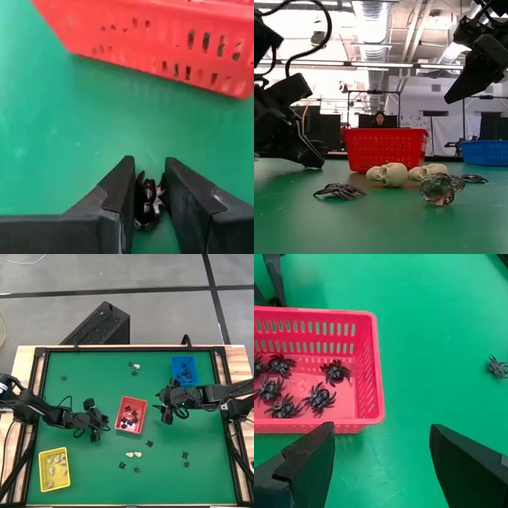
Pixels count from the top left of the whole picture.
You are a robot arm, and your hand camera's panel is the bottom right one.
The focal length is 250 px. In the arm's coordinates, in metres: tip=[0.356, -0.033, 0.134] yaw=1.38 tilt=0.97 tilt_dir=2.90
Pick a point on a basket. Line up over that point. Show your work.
Basket: pixel (286, 387)
Spot straight below the gripper: (362, 494)
Error right in the image ≈ -0.078 m
Error up in the image ≈ 0.098 m
Image right, in the arm's axes = (cos(yaw), sin(yaw)) = (cos(1.38), sin(1.38)) = (0.190, 0.982)
Image up, in the arm's axes = (-sin(yaw), cos(yaw)) = (-0.982, 0.190)
Move = error right × image right + error up × image up = -0.078 × (0.190, 0.982) + 0.098 × (-0.982, 0.190) = (-0.111, -0.058) m
Goal = tip + move = (0.356, -0.033) + (-0.111, -0.058) = (0.245, -0.091) m
Distance to move = √((-0.111)² + (-0.058)²) = 0.125 m
Lined up already (within 0.02 m)? 0.125 ≥ 0.02, so no
